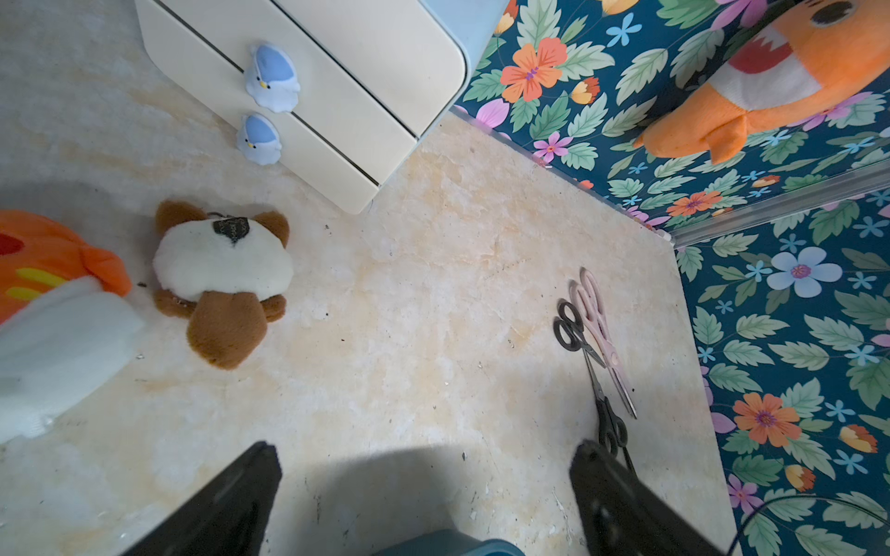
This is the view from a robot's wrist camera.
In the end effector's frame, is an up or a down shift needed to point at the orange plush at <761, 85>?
up
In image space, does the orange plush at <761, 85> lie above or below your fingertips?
above
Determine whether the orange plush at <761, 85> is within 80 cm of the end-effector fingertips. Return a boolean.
true
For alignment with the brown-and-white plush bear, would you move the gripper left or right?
left
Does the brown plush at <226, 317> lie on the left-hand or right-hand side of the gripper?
left
